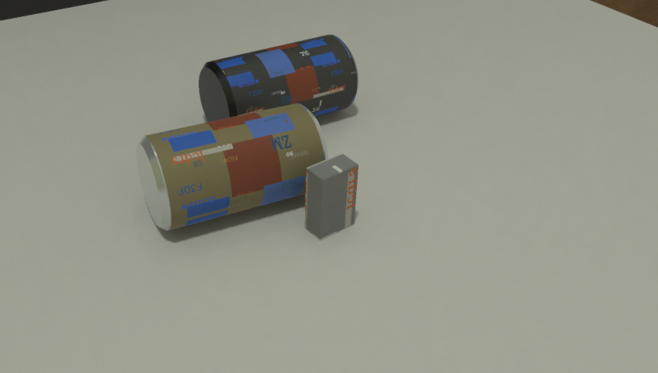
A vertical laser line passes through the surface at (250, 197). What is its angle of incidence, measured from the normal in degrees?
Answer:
77 degrees
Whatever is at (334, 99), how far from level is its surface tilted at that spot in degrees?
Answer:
78 degrees
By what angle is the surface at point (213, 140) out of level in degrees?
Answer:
19 degrees
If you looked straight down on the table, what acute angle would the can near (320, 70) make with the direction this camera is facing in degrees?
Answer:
56 degrees
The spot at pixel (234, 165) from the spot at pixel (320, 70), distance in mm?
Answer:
151 millimetres
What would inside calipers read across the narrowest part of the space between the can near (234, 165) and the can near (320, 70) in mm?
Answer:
24 millimetres
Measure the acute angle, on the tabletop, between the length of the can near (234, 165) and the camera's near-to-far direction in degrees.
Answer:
61 degrees
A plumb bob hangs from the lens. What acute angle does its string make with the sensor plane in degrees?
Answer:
36 degrees
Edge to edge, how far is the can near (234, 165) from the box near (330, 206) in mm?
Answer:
11 millimetres
